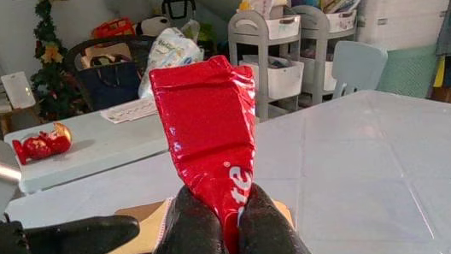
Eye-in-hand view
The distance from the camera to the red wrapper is 8.8 cm.
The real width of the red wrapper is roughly 2.1 cm.
